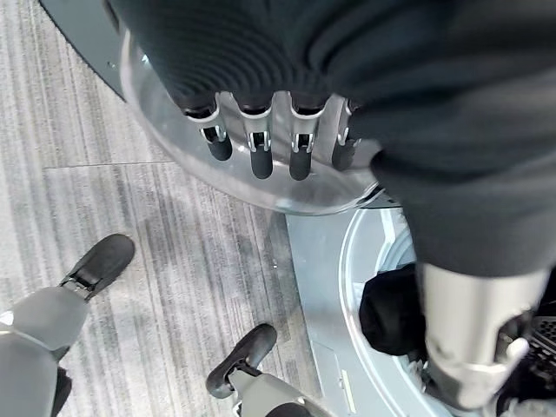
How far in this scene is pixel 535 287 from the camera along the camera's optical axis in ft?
0.260

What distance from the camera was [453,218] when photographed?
0.235ft

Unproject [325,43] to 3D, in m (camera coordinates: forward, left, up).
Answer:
(0.059, -0.009, 0.039)

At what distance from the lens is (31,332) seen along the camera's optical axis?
0.265 meters

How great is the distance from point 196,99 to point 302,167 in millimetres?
83

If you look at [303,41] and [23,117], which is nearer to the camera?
[303,41]

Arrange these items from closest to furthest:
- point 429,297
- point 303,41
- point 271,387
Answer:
point 303,41 < point 429,297 < point 271,387

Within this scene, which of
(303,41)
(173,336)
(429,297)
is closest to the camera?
(303,41)

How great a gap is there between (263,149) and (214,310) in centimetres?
54.7

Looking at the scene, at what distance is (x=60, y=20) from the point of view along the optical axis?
263 millimetres

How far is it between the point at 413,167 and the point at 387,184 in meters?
0.010

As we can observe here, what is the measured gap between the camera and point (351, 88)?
6.6 cm

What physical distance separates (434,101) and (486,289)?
0.059 metres

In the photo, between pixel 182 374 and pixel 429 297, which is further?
pixel 182 374

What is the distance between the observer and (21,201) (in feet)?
1.634

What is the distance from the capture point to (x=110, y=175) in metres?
0.555

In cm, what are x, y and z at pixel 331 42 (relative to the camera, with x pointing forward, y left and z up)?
(5.8, -1.0, 3.9)

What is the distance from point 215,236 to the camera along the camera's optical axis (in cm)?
62.9

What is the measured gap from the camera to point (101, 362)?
53.2 cm

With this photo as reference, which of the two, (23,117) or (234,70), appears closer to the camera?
(234,70)

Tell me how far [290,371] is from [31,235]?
61.4 centimetres

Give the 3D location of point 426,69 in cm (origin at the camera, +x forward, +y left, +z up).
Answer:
(5.1, -2.7, 2.9)

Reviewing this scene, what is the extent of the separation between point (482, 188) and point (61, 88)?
725 mm
